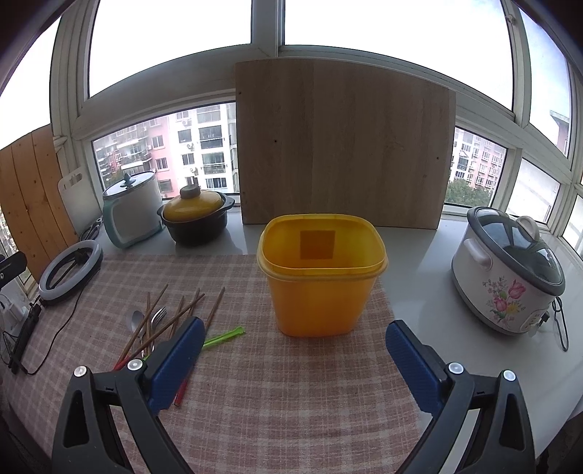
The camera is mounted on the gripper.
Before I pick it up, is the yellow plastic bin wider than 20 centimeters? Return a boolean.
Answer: False
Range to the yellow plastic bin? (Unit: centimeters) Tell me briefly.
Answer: The distance from the camera to the yellow plastic bin is 32.4 centimeters.
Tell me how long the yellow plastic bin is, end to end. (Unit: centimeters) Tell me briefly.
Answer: The overall length of the yellow plastic bin works out to 17.0 centimeters.
